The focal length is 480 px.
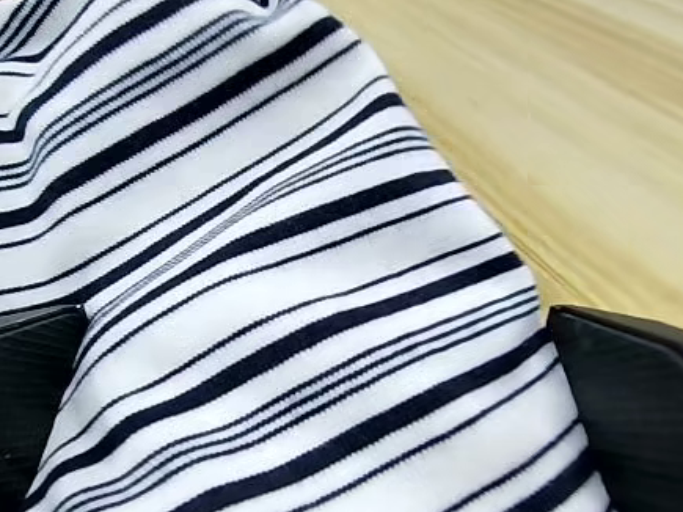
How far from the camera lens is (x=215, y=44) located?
11.9cm

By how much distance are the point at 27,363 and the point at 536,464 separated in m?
0.083

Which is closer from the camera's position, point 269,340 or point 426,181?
point 269,340

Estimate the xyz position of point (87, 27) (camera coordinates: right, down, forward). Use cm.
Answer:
(-6.9, -6.2, 13.2)

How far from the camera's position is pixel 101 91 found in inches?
4.86

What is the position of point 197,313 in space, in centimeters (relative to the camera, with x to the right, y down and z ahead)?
(-2.7, 1.1, 8.8)

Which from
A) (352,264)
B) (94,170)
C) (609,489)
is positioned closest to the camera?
(609,489)

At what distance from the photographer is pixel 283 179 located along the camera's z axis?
0.110 metres

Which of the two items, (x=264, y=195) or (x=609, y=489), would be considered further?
(x=264, y=195)

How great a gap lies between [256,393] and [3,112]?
0.398ft

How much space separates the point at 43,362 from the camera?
2.99 inches

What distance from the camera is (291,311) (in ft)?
0.287

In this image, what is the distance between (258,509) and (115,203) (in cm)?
7.8

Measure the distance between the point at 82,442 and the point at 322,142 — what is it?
78 millimetres

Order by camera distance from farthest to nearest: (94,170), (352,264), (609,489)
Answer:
(94,170)
(352,264)
(609,489)

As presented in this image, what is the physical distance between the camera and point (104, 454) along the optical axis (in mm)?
73

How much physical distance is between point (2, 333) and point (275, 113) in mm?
74

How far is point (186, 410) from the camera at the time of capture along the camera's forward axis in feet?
0.257

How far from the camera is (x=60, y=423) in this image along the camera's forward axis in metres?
0.076

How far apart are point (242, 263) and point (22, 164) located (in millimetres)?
76

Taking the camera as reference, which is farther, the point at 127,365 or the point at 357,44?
the point at 357,44

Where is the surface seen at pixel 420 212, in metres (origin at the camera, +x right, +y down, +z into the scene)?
(0.017, -0.009, 0.102)

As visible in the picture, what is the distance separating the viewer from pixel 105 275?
0.334 ft
